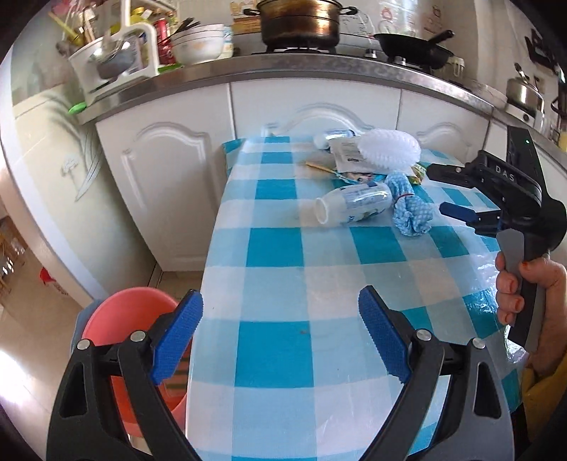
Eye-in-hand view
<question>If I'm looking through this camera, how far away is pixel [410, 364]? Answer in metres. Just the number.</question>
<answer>0.057</answer>
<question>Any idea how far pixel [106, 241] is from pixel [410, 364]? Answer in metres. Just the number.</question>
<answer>0.807</answer>
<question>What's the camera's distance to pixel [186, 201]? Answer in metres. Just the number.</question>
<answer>0.586</answer>
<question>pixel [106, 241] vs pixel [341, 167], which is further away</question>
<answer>pixel [106, 241]</answer>
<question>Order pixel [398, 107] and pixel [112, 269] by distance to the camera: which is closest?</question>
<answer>pixel [398, 107]</answer>
